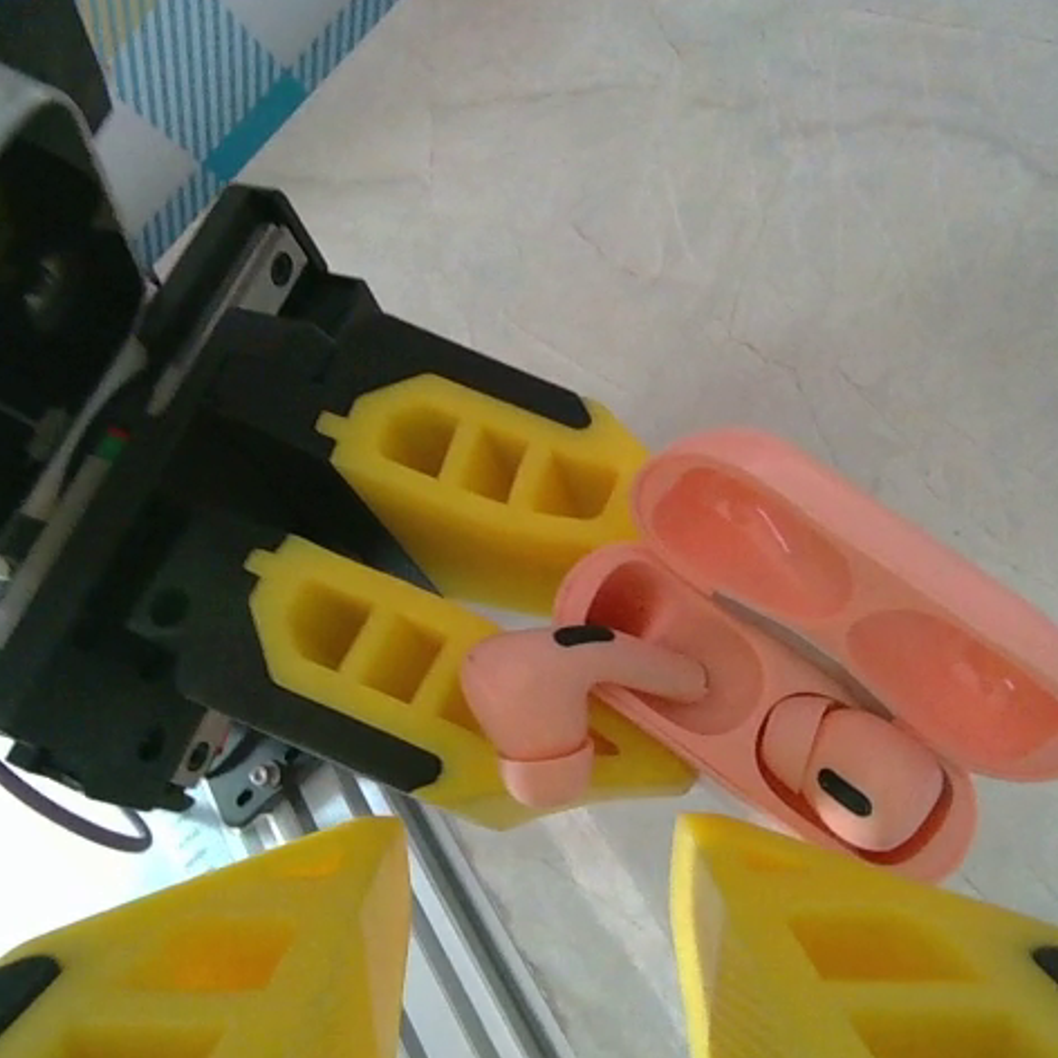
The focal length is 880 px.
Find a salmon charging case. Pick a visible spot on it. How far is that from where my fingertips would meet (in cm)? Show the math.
Where the fingertips would meet: at (537, 862), depth ≈ 9.3 cm
Salmon charging case: at (814, 604), depth ≈ 10.7 cm
Forward = object depth - fingertip depth = 10.7 - 9.3 = 1.4 cm
Right of the fingertips ≈ 3.4 cm
Down from the fingertips ≈ -2.6 cm
Total distance = √(forward² + right² + down²) = √(1.4² + 3.4² + (-2.6)²) = 4.5 cm
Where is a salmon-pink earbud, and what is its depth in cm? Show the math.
Position in the image: (859, 772)
Edge pixels: (771, 718), (924, 820)
Span in pixels = √((924 - 771)² + (820 - 718)²) = 184 px
Actual span ≈ 2.1 cm
Distance from the camera = focal length · actual span / span in pixels = 880 · 2.1 / 184 = 10.0 cm
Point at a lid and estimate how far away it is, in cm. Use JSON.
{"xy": [745, 514], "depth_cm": 10.9}
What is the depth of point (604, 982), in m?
0.333
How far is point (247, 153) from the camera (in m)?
0.616
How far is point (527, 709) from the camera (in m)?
0.103
